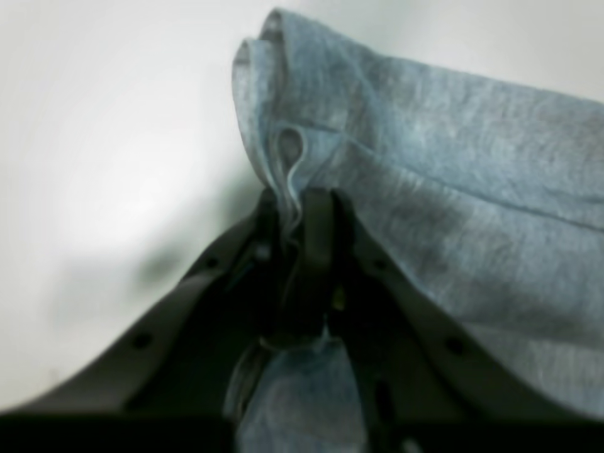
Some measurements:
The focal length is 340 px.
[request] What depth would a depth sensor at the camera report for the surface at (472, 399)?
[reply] 5.1 cm
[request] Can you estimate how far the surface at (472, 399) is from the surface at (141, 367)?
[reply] 5.3 cm
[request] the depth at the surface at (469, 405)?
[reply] 5.0 cm
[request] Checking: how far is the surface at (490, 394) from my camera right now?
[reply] 5.2 cm
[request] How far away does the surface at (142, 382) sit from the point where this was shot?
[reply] 5.3 cm
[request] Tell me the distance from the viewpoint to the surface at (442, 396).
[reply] 5.4 cm
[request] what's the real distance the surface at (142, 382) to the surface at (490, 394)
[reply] 5.4 cm
